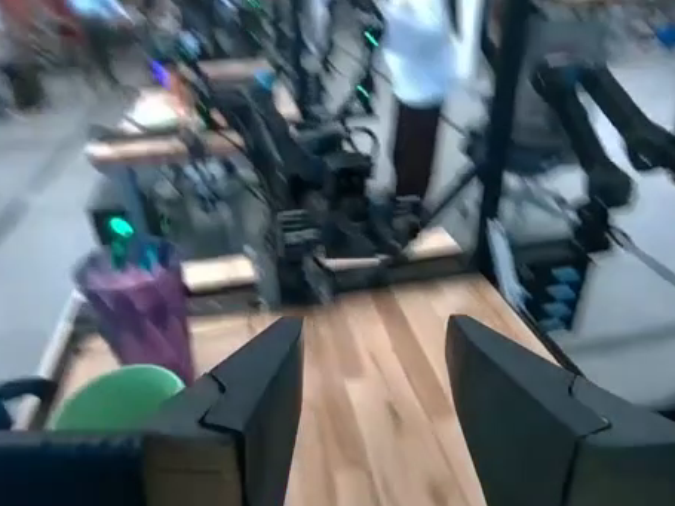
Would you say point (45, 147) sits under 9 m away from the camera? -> Yes.
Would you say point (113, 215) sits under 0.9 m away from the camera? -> No.
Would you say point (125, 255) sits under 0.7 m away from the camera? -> Yes.
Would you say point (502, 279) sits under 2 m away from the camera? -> Yes.
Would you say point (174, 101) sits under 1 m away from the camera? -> No.
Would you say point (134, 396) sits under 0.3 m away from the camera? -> No.
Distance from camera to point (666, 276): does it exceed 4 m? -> No.
